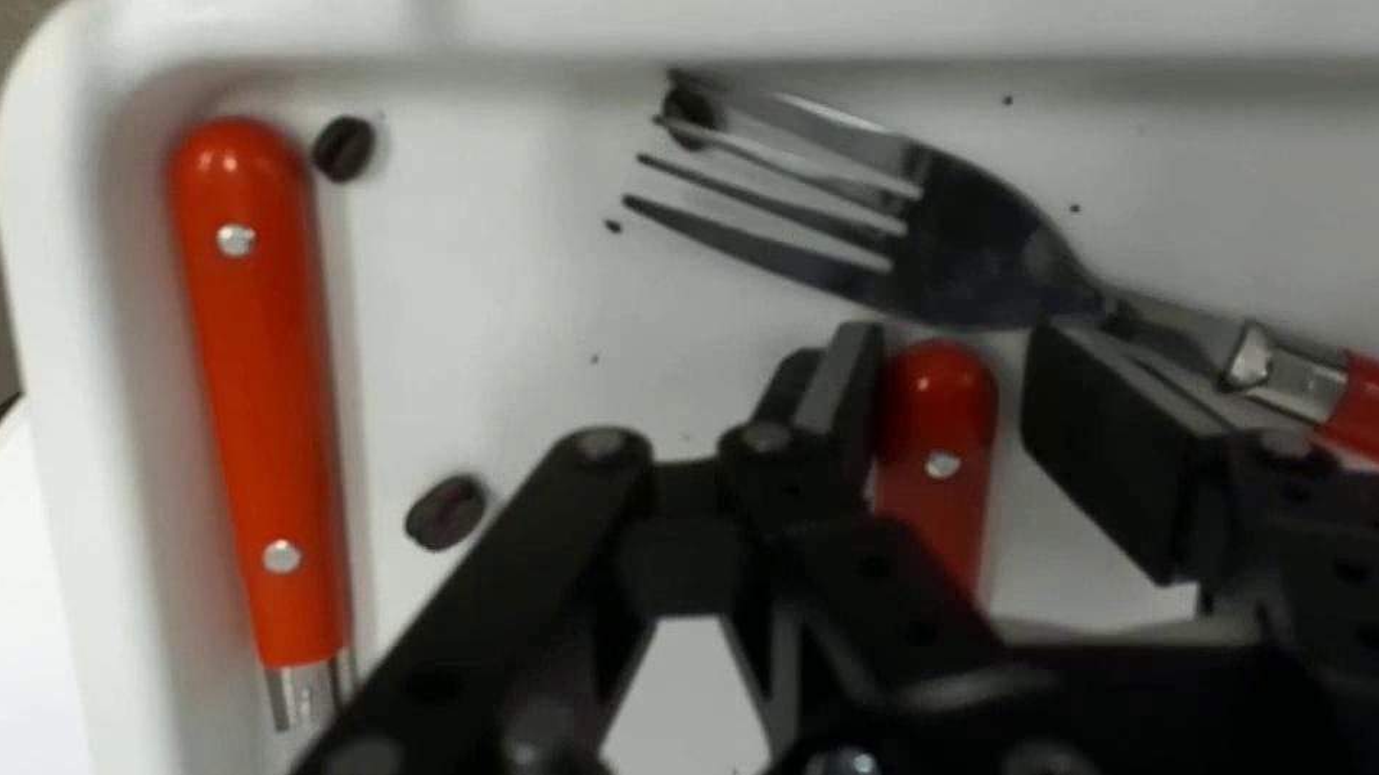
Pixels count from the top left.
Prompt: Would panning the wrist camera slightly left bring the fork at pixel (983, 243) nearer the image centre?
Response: no

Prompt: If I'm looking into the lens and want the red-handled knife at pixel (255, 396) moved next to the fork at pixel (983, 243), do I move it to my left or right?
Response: left

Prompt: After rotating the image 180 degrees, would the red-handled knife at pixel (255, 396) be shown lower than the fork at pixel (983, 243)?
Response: no

